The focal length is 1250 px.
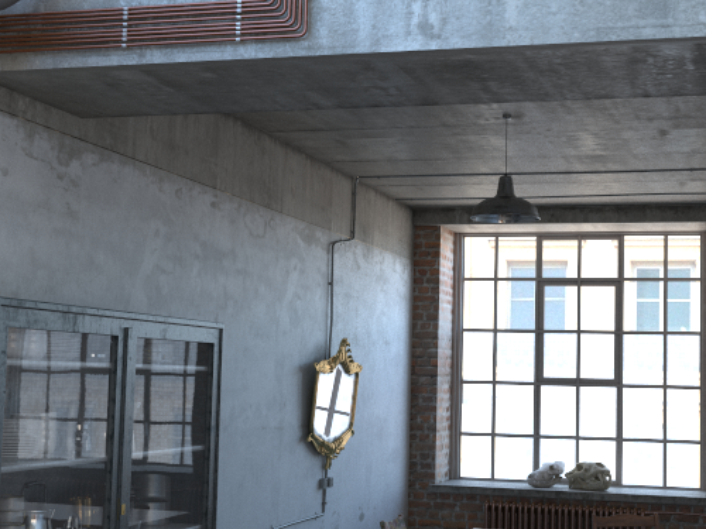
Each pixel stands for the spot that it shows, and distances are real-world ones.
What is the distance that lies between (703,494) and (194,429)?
7610mm

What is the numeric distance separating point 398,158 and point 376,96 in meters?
4.53

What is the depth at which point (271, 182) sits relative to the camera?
32.8 ft

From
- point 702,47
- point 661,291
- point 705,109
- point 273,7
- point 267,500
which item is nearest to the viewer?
point 702,47

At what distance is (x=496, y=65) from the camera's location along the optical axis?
5700mm

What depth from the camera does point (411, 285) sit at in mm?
13991

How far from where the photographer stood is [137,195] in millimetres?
7859

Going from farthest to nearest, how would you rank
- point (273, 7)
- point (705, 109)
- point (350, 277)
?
point (350, 277)
point (705, 109)
point (273, 7)

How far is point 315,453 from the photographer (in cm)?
1097

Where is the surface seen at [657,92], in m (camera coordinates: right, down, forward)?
(1.50, -0.85, 6.12)

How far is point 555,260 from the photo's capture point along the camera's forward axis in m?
14.4

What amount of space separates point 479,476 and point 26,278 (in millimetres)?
8689

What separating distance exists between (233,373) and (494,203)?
230 centimetres

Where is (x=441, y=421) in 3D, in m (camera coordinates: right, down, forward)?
(0.99, 1.76, 14.04)

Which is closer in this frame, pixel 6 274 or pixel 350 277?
pixel 6 274

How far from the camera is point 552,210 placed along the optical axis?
13.6 meters

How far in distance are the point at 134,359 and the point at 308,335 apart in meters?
4.29

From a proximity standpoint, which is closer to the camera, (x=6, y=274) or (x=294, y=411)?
(x=6, y=274)

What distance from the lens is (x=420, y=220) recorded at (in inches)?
552

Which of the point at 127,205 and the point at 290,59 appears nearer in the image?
the point at 290,59

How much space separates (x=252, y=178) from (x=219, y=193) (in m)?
0.62

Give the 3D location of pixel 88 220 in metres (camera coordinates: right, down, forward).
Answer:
(-1.52, -0.25, 7.29)

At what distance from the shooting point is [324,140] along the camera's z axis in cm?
1018
